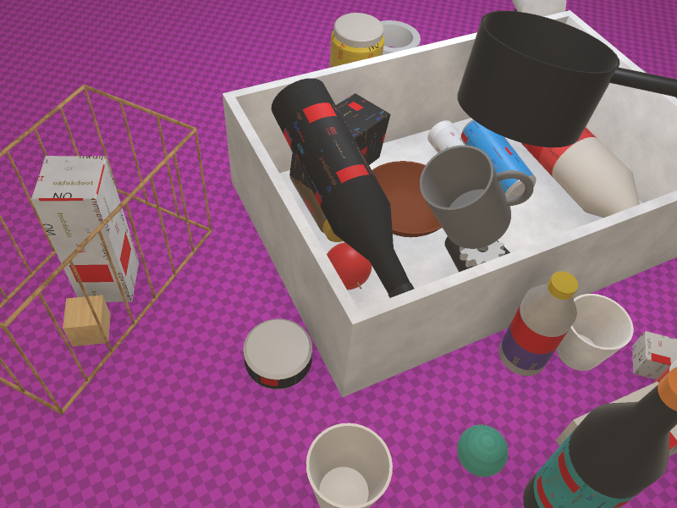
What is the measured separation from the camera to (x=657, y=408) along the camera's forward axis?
19.46 inches

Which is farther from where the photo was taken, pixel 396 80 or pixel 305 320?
pixel 396 80

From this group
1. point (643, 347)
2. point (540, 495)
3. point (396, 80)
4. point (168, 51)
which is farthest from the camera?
point (168, 51)

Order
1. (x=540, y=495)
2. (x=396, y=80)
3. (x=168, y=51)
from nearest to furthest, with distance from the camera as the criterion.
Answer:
1. (x=540, y=495)
2. (x=396, y=80)
3. (x=168, y=51)

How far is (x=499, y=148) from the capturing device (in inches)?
36.76

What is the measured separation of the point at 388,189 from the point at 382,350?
1.087ft

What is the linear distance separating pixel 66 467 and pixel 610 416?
0.572 m

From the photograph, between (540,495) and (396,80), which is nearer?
(540,495)

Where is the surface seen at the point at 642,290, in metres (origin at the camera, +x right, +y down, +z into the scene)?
(0.437, 0.053, 0.909)

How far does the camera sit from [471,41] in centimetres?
98.0

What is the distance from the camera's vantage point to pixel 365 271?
2.752ft

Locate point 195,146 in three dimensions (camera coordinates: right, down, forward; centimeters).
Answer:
(-23.5, -17.7, 103.9)

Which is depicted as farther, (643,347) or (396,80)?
(396,80)

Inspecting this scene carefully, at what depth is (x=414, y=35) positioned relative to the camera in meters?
1.188

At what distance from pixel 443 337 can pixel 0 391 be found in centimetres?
53.8

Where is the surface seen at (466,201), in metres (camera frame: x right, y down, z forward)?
(0.171, -0.070, 0.846)

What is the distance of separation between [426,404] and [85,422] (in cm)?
40.6

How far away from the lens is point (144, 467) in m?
0.713

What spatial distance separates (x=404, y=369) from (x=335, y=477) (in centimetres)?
16.3

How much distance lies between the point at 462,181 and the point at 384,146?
0.260m

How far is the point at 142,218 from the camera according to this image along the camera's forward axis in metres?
0.938

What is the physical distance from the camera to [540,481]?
66.6 centimetres

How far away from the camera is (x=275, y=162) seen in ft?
3.233
